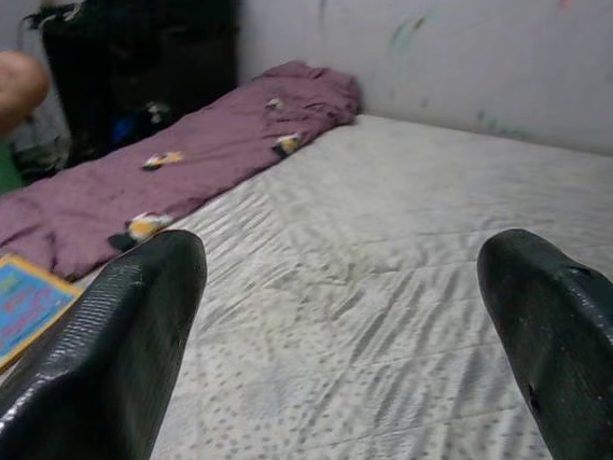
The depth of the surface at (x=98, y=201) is 94.3 centimeters.
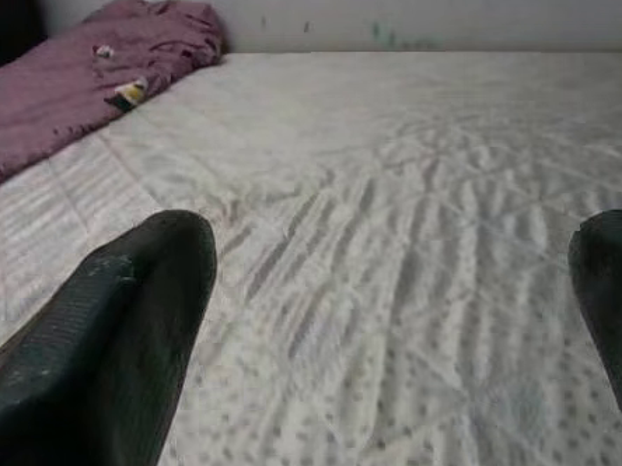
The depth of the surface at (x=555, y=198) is 65.9 centimeters.
